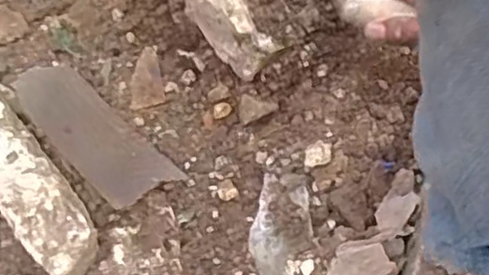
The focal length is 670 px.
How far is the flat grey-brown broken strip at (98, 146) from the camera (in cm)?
54.8
